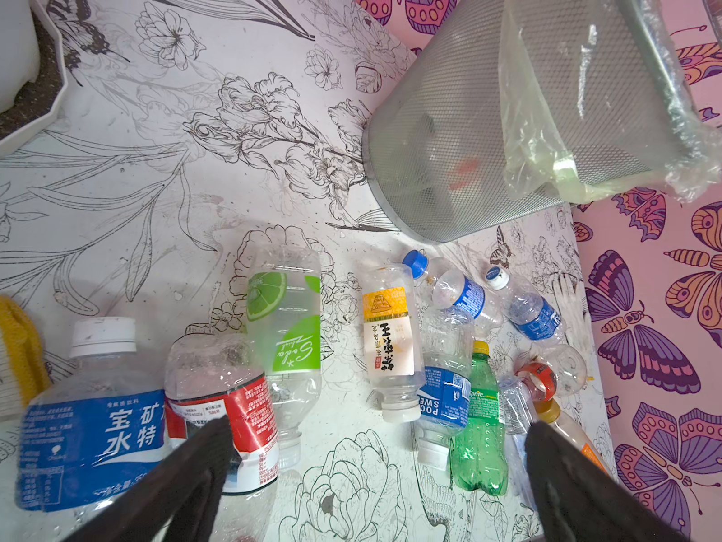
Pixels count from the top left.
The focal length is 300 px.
(1) Looking at the image, how far left or right of the fingertips is the lime bottle at pixel column 480, row 467?
Solution: right 112 millimeters
(2) Could you estimate how far the lime bottle at pixel column 480, row 467 is from the camera?
Solution: 338 millimeters
(3) For alignment with the lime bottle at pixel column 480, row 467, how much vertical motion in the tool frame does the gripper need?
Solution: down 252 millimeters
